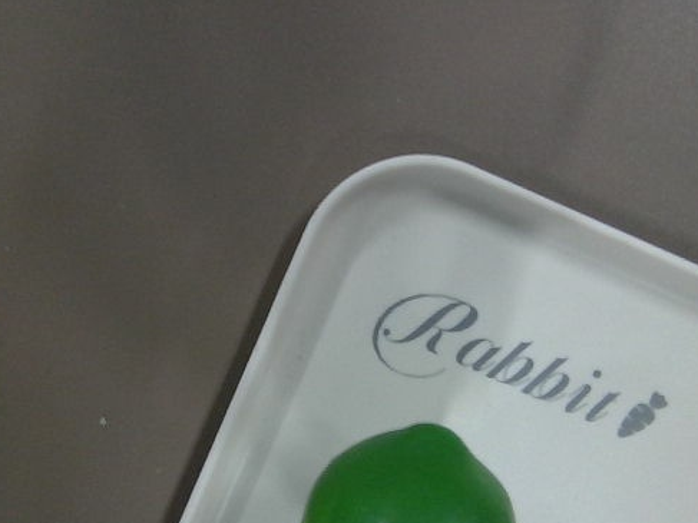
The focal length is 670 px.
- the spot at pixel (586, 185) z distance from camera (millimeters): 197
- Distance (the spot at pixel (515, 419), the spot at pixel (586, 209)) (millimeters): 66
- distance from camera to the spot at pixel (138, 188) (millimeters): 203
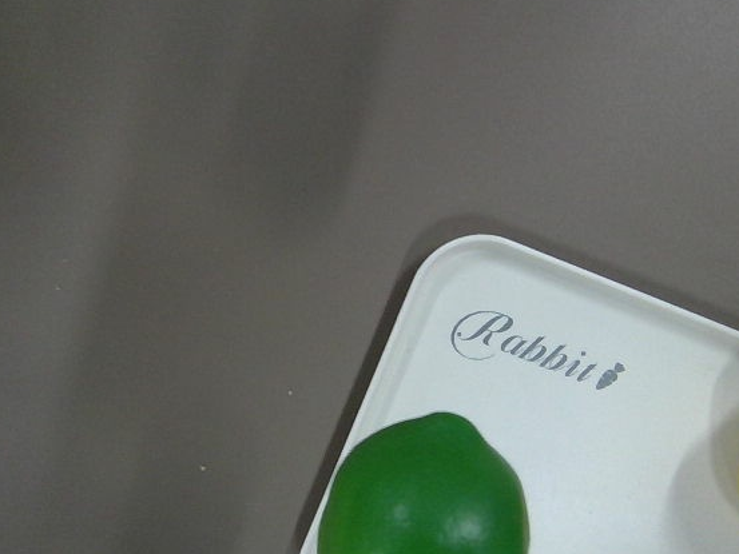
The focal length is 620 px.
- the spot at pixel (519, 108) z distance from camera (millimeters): 301
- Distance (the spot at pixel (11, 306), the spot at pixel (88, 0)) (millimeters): 158
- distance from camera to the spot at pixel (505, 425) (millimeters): 320
